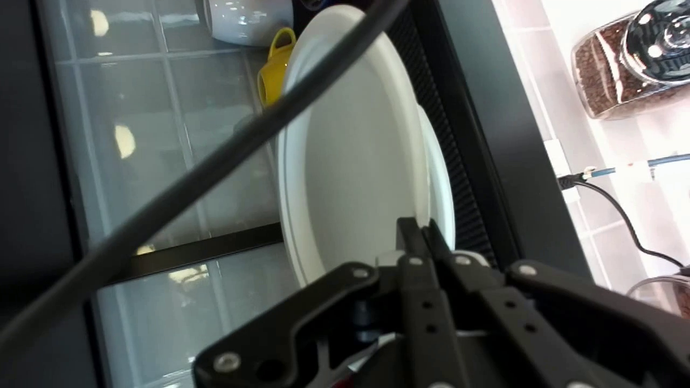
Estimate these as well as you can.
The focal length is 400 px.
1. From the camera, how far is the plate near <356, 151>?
It's about 23 centimeters away.
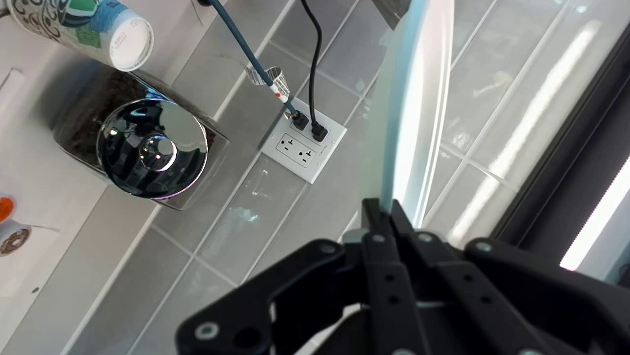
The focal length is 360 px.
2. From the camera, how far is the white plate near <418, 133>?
It's about 20 centimeters away.
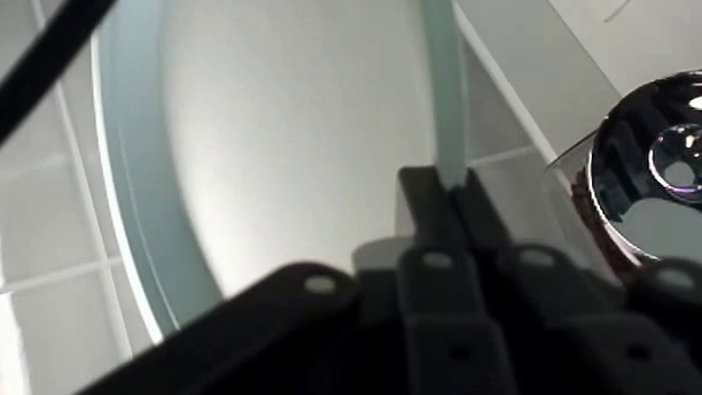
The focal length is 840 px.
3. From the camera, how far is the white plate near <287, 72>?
It's about 23 centimeters away.
